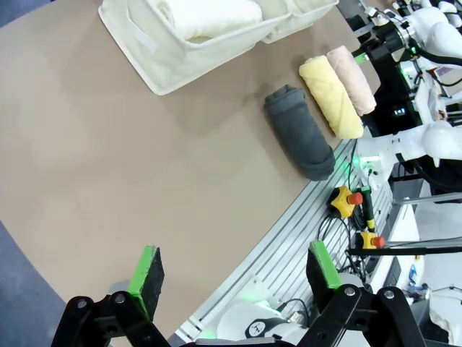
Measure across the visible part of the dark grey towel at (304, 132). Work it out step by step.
Physical size ~ 8.0 cm
Edges: (283, 143), (318, 126)
Apparent size = sqrt((318 - 283)**2 + (143 - 126)**2) = 39 px
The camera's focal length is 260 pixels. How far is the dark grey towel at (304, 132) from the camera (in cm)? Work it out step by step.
Distance from the camera = focal length * physical size / apparent size = 260 * 8.0 / 39 = 53.3 cm
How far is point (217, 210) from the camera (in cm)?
44.1
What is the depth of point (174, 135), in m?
0.42
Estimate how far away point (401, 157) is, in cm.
83.6
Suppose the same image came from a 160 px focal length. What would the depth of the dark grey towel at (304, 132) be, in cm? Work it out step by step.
Distance from the camera = focal length * physical size / apparent size = 160 * 8.0 / 39 = 32.8 cm
